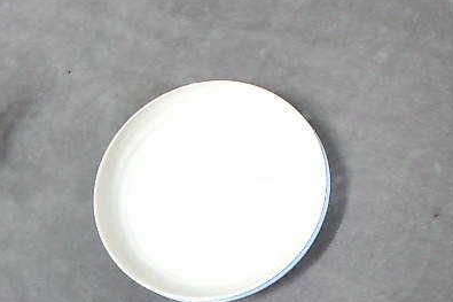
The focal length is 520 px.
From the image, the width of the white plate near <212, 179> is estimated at 203 millimeters.
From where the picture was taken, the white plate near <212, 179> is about 471 millimeters away.
